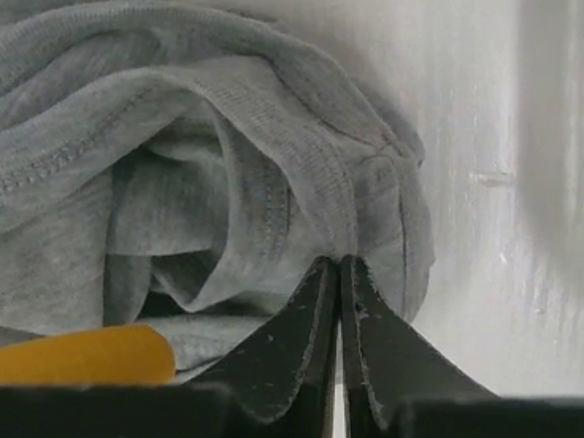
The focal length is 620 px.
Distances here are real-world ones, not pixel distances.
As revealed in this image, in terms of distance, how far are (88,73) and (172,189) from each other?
36 mm

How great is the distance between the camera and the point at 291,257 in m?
0.158

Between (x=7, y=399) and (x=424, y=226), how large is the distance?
0.139m

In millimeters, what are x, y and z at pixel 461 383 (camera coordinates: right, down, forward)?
(22, 21, 79)

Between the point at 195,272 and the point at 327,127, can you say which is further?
the point at 195,272

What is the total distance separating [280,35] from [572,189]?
0.100 metres

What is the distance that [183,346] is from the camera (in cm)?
19.7

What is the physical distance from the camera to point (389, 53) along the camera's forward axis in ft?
0.613

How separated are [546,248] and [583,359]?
4.0 cm

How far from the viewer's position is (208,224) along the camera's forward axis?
17.1cm

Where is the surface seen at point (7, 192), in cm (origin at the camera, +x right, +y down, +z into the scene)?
(-6.6, -0.6, 15.2)

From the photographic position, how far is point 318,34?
0.190 metres

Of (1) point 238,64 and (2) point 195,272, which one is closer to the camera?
(1) point 238,64

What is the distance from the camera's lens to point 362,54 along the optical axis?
0.189 meters

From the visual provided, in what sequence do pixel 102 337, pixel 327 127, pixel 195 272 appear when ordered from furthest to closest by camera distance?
pixel 195 272
pixel 327 127
pixel 102 337

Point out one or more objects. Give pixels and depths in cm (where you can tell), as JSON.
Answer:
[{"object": "fabric", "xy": [88, 165], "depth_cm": 15.6}, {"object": "hanger", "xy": [24, 362]}]

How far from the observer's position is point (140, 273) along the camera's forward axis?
175 mm

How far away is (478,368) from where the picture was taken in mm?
205
